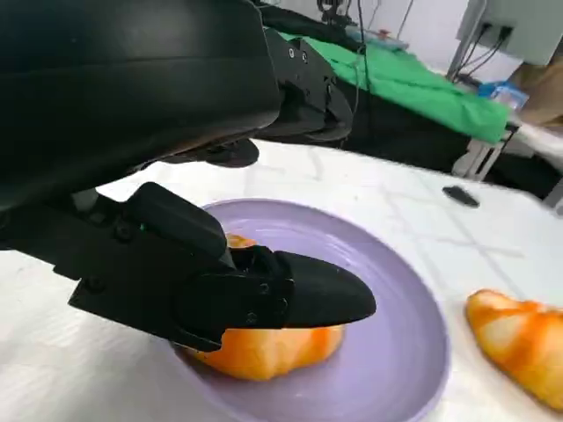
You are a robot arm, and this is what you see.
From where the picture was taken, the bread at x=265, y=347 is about 17.4 cm away.
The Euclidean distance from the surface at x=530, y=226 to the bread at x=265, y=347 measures 49.5 cm.
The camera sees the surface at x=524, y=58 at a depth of 100.2 cm.
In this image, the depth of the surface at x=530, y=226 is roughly 50.2 cm.
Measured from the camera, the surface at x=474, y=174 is 79.7 cm away.
